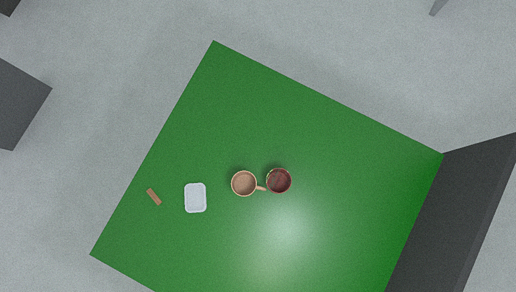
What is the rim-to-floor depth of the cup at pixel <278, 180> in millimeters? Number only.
84
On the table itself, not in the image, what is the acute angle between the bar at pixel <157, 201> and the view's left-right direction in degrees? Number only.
48
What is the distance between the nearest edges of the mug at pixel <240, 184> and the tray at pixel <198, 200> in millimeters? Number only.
92
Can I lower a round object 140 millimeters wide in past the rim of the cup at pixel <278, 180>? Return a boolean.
false
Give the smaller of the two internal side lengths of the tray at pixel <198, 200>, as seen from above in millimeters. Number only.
56
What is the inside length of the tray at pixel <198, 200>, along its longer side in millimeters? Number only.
82
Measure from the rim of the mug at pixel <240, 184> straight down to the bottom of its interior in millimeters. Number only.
83
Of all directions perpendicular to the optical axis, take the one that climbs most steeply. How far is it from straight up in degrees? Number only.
81
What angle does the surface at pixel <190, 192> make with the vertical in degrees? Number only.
90
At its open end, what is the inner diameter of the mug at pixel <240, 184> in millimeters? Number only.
76
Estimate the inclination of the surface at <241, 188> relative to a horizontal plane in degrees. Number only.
0
